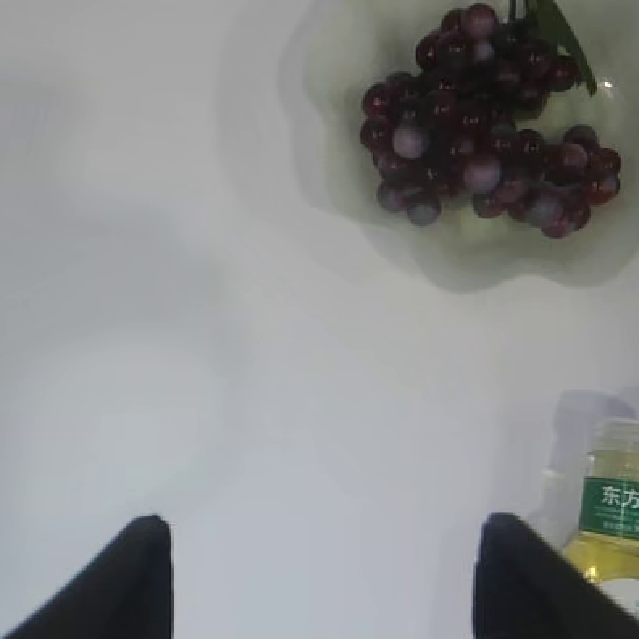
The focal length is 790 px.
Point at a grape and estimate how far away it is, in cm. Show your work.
Pixel: (484, 170)
Edge pixels: (482, 154), (482, 194)
Size in the image = 194 − 154 = 40 px
Physical size ≈ 1.9 cm
Depth = focal length × physical size ÷ size in the image = 790 × 1.9 ÷ 40 = 37.5 cm
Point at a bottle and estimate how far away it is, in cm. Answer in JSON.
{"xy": [620, 552], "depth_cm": 37.4}
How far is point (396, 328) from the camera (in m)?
0.45
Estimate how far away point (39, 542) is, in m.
0.45
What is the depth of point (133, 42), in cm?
49.4
